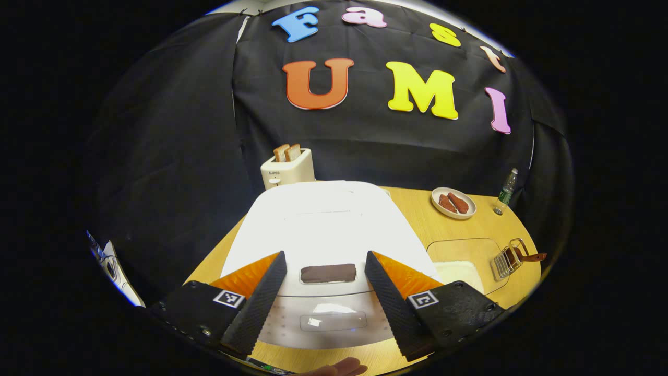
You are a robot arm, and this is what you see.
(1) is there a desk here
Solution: Yep.
